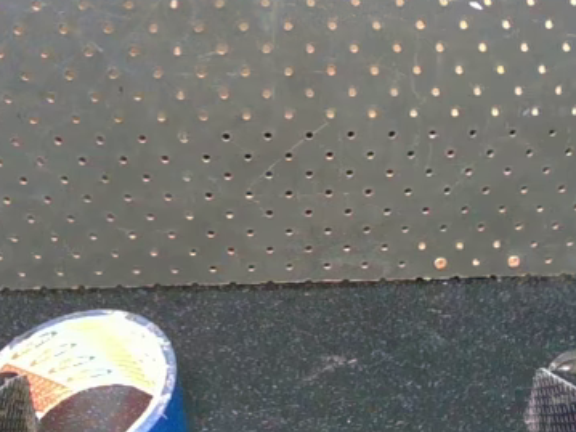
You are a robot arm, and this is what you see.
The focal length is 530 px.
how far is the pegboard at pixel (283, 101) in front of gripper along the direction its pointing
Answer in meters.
Close to 0.239 m.
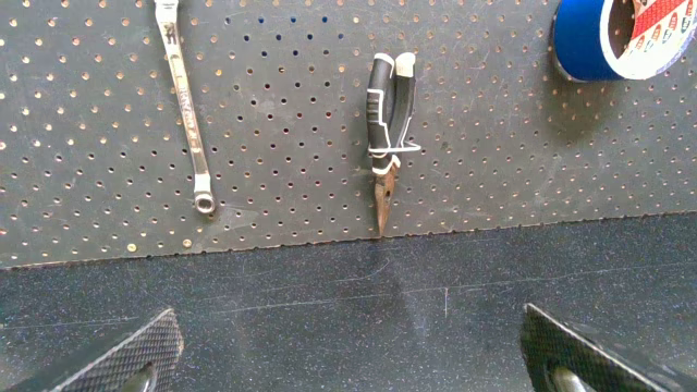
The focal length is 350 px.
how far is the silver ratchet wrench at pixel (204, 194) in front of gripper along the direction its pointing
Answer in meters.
Close to 0.205 m.
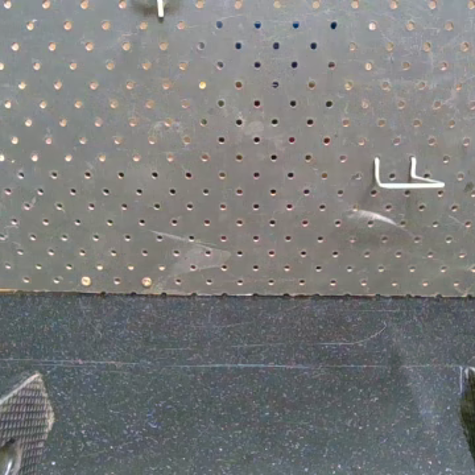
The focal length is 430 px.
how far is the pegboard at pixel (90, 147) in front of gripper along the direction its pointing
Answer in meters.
Close to 0.239 m.
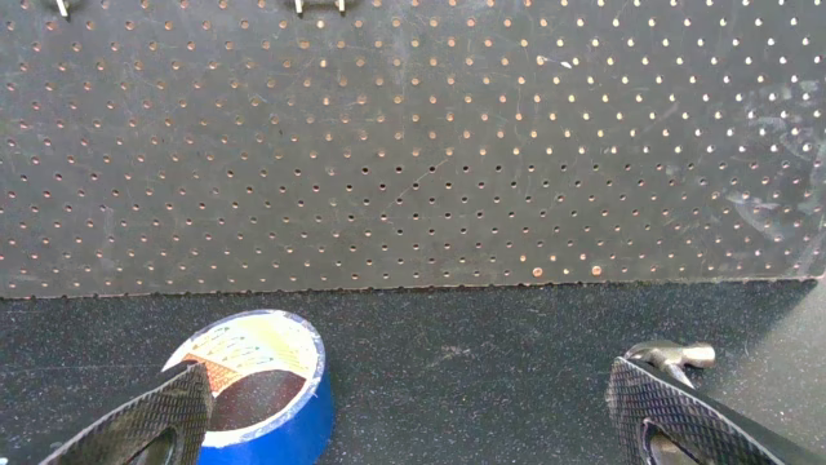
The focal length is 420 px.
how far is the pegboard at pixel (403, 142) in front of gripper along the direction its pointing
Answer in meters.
Close to 0.239 m.
